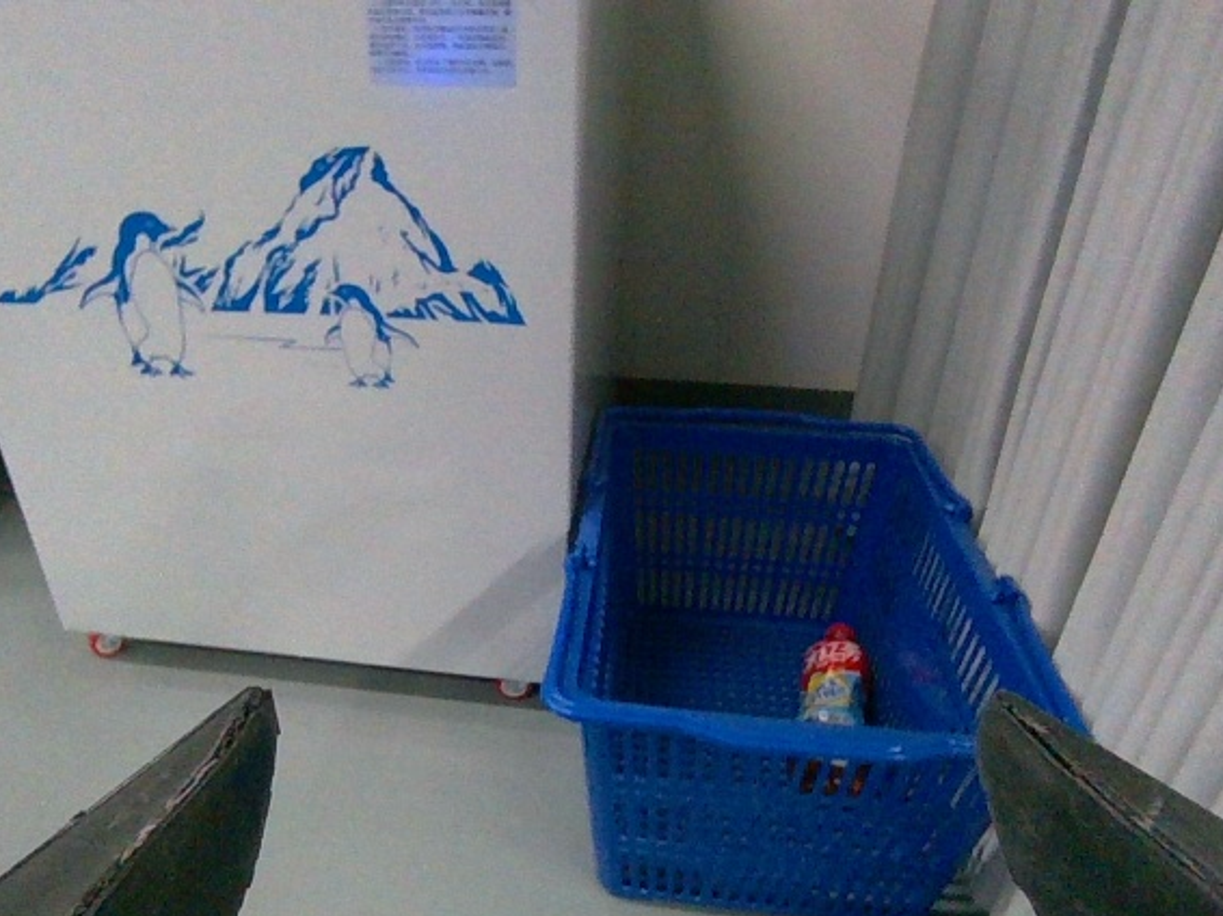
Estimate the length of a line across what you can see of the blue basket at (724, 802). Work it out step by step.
True size ≈ 32.9 cm
Edge pixels: (555, 635), (1074, 702)
Apparent size = √((1074 − 555)² + (702 − 635)²) = 523 px
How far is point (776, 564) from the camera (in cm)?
93.7
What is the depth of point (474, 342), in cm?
66.6
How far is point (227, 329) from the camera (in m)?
0.68
